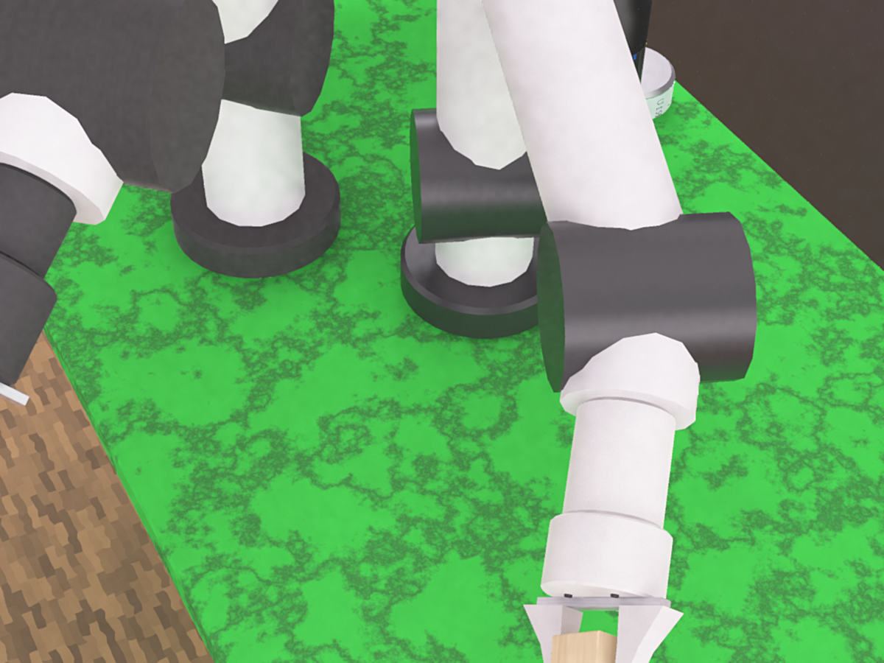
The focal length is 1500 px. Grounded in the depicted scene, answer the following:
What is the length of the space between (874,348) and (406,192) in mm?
422

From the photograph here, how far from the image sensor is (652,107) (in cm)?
138.8

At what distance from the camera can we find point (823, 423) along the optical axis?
45.16 inches

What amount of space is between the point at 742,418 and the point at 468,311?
0.23 m

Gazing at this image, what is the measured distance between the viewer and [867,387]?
117.3cm

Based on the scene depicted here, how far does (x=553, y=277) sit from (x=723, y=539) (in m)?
0.29

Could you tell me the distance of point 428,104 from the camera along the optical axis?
141.7cm

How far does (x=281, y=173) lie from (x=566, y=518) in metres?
0.48

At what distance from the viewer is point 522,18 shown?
3.032 ft

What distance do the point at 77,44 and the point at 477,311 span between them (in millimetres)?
483

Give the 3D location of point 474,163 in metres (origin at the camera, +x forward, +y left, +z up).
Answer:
(1.110, -0.024, 0.125)

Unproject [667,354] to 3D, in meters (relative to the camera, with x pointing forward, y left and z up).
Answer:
(0.860, -0.129, -0.013)

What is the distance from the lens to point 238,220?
48.69 inches

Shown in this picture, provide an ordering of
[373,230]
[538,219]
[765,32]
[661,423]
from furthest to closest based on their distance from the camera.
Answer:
1. [765,32]
2. [373,230]
3. [538,219]
4. [661,423]

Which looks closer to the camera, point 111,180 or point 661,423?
point 111,180

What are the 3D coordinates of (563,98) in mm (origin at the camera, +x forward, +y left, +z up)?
(905, -74, 141)

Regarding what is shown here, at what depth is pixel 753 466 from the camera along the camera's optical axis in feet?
3.66

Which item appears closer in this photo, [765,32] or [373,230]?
[373,230]

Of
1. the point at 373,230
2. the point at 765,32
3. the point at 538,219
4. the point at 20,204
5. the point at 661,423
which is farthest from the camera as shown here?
the point at 765,32

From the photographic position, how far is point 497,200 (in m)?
1.12

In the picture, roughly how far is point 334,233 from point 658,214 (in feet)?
1.45

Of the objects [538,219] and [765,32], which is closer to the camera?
[538,219]

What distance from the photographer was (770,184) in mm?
1344
